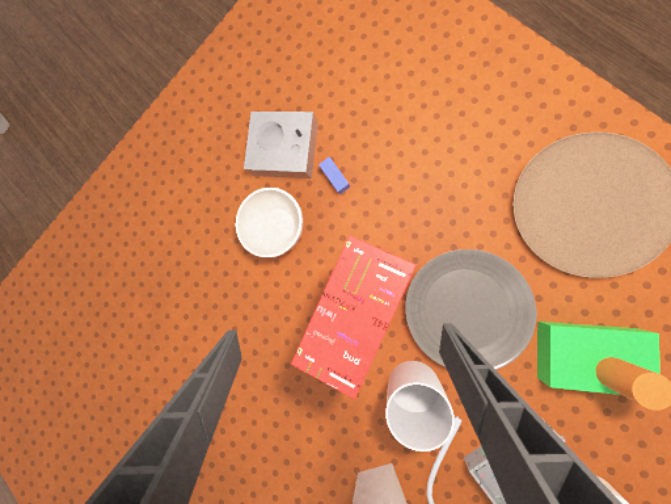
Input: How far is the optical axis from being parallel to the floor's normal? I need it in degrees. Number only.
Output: 12
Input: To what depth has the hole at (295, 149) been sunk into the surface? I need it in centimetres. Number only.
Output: 0.6
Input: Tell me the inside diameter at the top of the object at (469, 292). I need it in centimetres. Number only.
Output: 15.2
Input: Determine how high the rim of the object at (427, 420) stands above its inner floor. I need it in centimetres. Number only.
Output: 8.2
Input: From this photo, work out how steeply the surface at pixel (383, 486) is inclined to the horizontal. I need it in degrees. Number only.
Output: 90
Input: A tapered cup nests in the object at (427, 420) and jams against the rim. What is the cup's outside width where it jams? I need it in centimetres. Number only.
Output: 6.6
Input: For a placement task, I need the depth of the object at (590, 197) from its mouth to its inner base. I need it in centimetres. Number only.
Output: 1.0
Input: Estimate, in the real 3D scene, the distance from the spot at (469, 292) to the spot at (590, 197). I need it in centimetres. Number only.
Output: 18.6
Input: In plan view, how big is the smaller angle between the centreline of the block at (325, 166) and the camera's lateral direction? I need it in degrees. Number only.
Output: 56
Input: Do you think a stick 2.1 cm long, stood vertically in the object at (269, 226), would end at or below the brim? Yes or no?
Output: Yes.
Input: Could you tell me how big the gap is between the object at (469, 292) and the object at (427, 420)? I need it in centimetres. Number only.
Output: 1.3
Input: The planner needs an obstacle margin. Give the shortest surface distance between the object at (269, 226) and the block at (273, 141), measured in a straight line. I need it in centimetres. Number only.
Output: 2.7
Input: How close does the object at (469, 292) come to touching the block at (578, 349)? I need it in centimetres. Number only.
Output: 0.9
